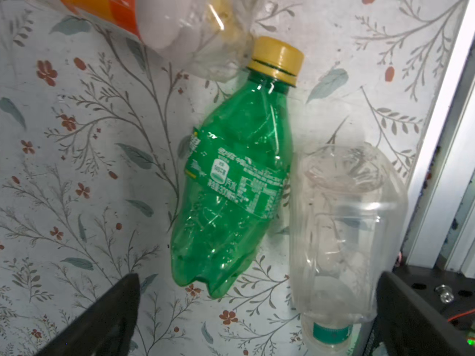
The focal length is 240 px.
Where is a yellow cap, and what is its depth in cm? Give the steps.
Location: (277, 58)
Edge pixels: (254, 49), (300, 69)
Size in the image = sqrt((300 - 254)**2 + (69 - 49)**2) = 50 px
True size ~ 2.8 cm
Distance from the camera = focal length * true size / size in the image = 240 * 2.8 / 50 = 13.4 cm
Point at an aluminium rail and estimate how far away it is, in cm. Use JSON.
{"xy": [474, 118], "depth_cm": 15.7}
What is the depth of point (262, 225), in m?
0.150
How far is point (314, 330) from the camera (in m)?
0.181
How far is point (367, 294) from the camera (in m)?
0.145
